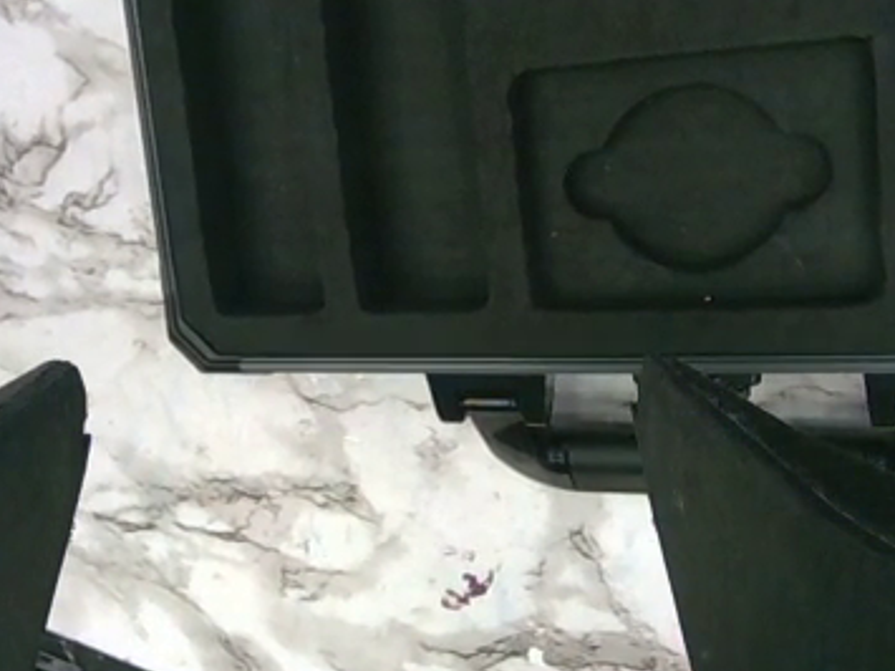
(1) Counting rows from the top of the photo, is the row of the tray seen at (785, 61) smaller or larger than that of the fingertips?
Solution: smaller
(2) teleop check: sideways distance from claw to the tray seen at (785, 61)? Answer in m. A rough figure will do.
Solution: right by 0.11 m
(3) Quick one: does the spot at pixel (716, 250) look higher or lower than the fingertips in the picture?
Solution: higher
